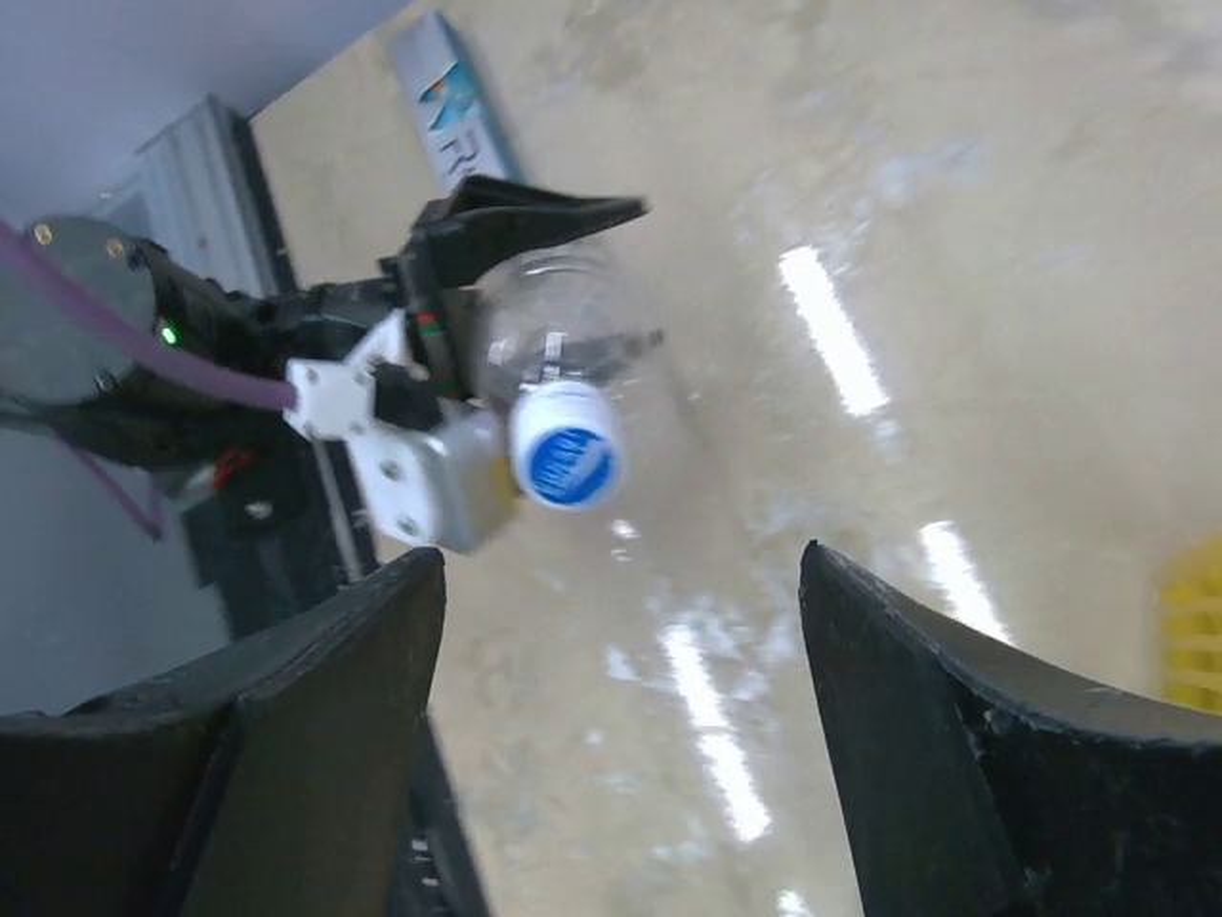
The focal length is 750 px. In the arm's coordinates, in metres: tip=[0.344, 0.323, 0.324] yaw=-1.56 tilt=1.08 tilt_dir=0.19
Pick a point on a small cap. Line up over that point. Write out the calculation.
Small cap: at (566, 440)
Spot straight below the gripper: (797, 588)
Gap right in the picture ≈ -0.030 m
Gap up in the picture ≈ 0.034 m
Picture right, in the arm's axes = (cos(yaw), sin(yaw)) = (cos(-1.56), sin(-1.56)) = (0.011, -1.000)
Picture up, in the arm's axes = (-sin(yaw), cos(yaw)) = (1.000, 0.011)
Move = gap right × picture right + gap up × picture up = -0.030 × (0.011, -1.000) + 0.034 × (1.000, 0.011) = (0.034, 0.030) m
New position = tip + move = (0.344, 0.323) + (0.034, 0.030) = (0.378, 0.353) m
Length of the move = √(0.034² + 0.030²) = 0.045 m
Lined up already (within 0.02 m)? 0.045 ≥ 0.02, so no
